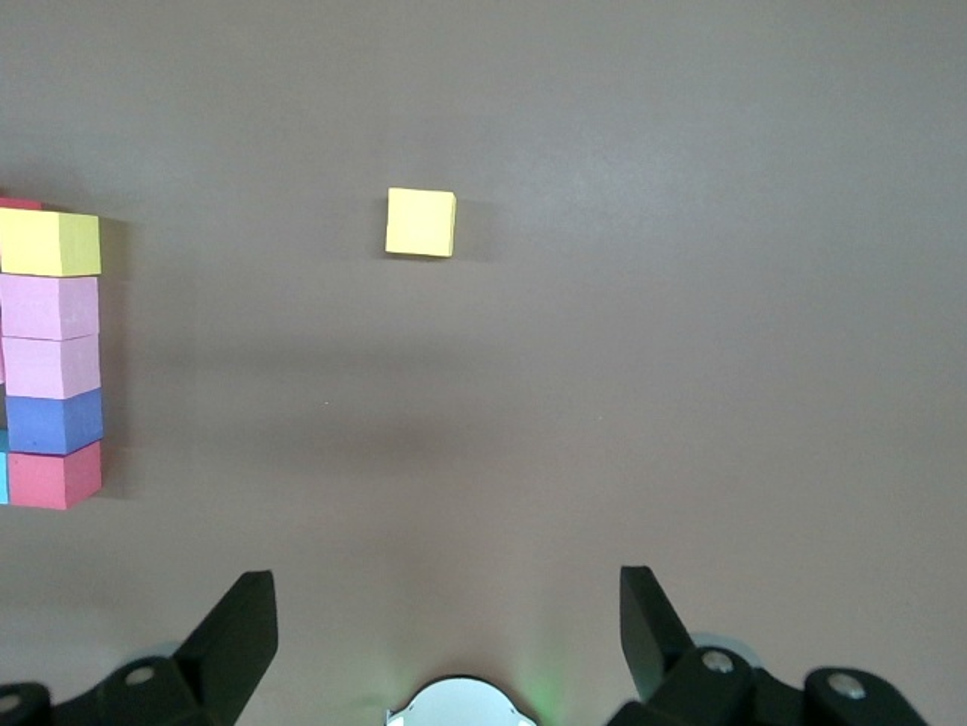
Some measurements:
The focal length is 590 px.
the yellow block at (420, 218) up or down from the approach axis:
Up.
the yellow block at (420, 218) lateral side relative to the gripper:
Left.
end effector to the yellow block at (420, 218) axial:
41.6 cm.
